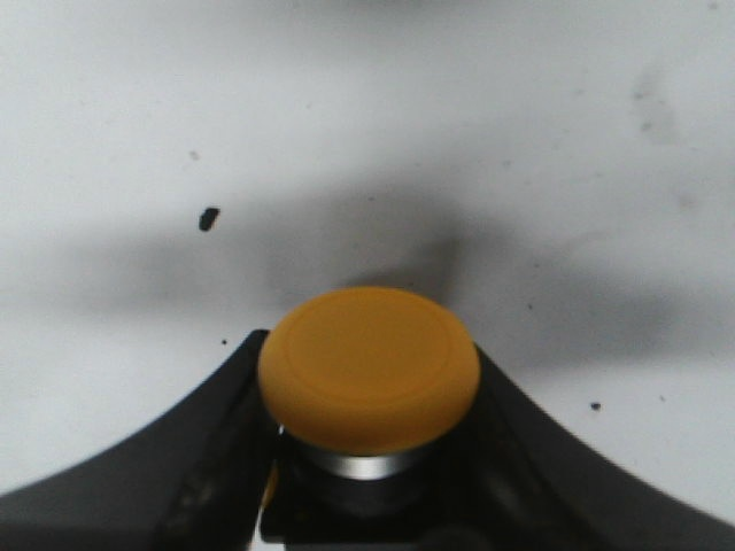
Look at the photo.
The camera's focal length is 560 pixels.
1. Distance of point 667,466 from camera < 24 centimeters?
Yes
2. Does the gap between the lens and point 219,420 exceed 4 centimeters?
Yes
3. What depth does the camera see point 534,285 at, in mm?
About 129 millimeters from the camera.
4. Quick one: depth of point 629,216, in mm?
About 121 millimeters.
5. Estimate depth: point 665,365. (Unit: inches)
5.4 inches from the camera.
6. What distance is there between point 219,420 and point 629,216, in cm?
Roughly 9.2 centimeters.
